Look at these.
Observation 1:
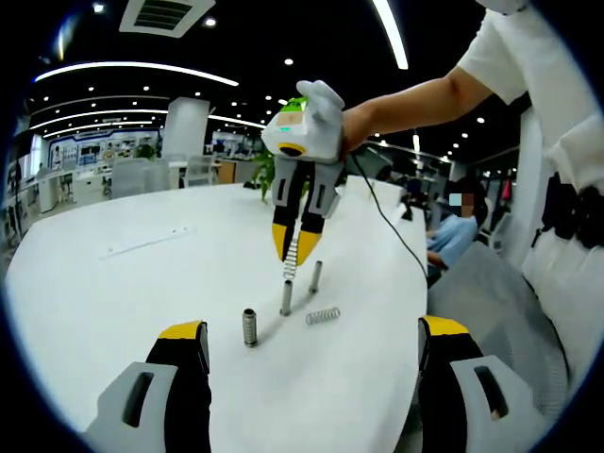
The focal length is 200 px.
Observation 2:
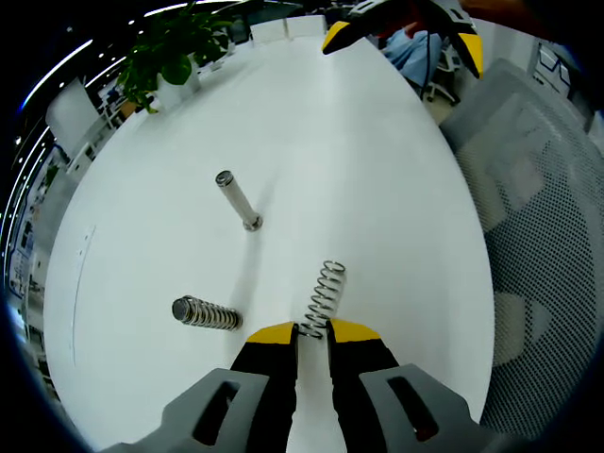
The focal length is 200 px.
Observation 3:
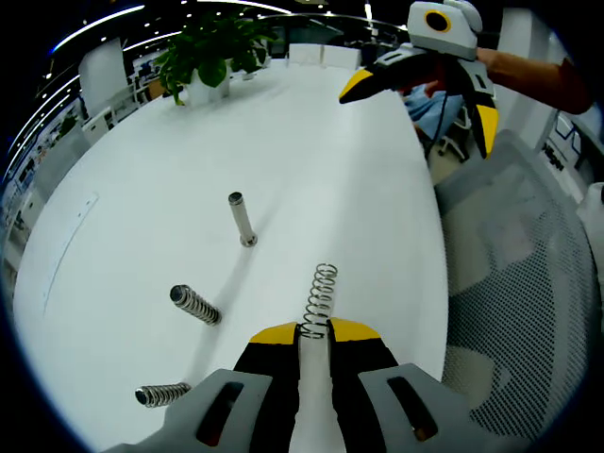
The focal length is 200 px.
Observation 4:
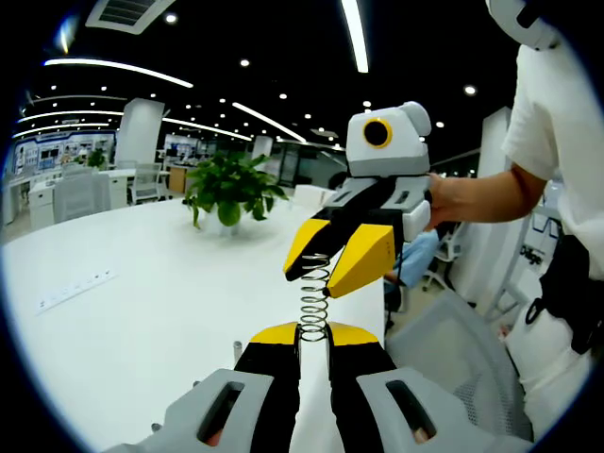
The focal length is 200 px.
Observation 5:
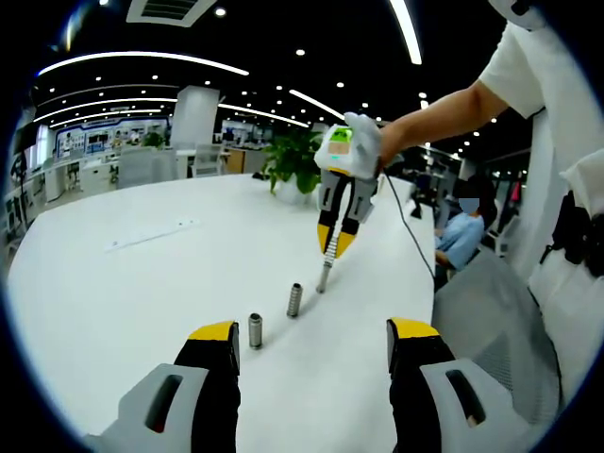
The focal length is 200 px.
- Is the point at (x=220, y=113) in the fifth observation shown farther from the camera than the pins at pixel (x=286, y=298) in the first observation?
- Yes.
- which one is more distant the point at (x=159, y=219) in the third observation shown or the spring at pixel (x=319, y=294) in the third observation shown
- The point at (x=159, y=219) in the third observation shown.
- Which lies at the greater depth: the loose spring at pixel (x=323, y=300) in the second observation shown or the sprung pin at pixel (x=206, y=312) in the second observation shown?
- The loose spring.
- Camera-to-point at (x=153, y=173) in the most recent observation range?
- Around 42.1 in.
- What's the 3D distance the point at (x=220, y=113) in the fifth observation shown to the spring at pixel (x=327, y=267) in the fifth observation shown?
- Around 255.6 in.
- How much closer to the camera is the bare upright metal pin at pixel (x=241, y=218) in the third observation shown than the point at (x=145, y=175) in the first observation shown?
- 34.1 in.
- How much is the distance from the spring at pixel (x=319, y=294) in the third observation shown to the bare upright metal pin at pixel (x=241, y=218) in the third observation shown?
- Around 3.6 in.
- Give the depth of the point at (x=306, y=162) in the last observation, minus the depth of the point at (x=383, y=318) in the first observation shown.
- 15.7 in.
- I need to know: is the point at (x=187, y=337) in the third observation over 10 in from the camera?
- No.
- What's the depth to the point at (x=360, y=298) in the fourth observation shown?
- Around 18.9 in.
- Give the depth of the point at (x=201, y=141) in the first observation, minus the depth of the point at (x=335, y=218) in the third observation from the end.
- 175.2 in.
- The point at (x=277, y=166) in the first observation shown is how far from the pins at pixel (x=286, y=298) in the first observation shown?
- Around 7.0 in.
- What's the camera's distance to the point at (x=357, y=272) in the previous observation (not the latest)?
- Around 3.9 in.
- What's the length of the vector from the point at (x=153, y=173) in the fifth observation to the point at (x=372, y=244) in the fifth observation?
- Around 57.9 in.
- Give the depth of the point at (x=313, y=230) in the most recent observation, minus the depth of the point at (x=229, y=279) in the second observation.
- 17.6 in.
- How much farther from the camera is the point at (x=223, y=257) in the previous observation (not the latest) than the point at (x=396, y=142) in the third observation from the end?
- 8.1 in.
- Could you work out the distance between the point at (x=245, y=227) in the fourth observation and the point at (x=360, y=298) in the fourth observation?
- Around 22.0 in.
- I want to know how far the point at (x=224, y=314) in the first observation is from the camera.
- Around 10.0 in.
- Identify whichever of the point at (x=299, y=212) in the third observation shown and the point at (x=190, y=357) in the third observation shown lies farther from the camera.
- The point at (x=299, y=212) in the third observation shown.
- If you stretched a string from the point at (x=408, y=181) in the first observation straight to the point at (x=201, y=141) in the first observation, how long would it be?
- Around 220.4 in.
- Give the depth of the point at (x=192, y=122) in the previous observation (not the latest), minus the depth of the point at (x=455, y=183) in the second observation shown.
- 184.0 in.
